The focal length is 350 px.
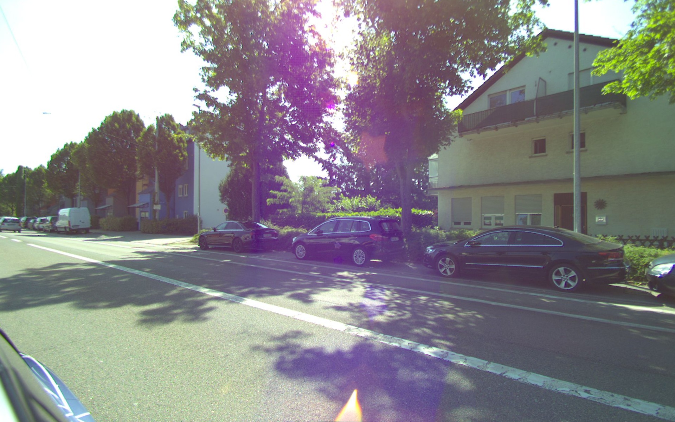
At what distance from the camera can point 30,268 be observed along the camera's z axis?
1016cm

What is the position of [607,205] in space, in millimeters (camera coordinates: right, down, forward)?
(11793, -176, 15030)

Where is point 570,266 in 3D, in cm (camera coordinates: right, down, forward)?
(518, 120, 763)

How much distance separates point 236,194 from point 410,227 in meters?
16.1

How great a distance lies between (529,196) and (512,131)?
332 centimetres

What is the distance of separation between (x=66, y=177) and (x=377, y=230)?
57.9 m

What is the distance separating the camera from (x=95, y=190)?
156 feet

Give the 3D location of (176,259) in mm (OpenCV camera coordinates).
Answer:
(-5786, 1788, 13027)

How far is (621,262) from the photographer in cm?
714

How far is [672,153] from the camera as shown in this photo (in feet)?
44.5

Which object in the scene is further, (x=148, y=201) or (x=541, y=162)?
(x=148, y=201)

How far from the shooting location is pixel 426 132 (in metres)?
12.9

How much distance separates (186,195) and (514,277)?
3410 centimetres

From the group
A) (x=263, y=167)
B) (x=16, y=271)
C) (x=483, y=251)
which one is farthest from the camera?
(x=263, y=167)

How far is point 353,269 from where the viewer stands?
11.0 m

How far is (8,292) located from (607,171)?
20.1 meters

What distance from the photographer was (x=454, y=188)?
19231mm

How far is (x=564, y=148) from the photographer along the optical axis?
53.4 ft

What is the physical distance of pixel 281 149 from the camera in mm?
19611

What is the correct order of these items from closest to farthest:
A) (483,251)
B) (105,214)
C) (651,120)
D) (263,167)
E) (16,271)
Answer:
(483,251)
(16,271)
(651,120)
(263,167)
(105,214)

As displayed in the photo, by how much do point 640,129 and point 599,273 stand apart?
10830 mm

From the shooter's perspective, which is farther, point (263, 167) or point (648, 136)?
point (263, 167)

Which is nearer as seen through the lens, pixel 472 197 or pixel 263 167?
pixel 472 197
